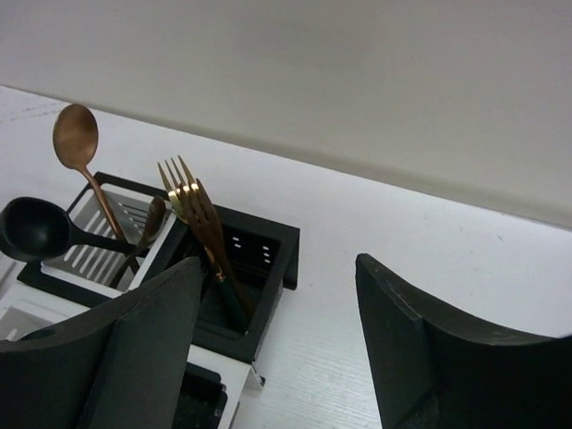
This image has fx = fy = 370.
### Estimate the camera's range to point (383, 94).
37.6cm

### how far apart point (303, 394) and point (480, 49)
34.7cm

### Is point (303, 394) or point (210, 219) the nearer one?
point (210, 219)

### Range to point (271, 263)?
32.6cm

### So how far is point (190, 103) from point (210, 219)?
25.2cm

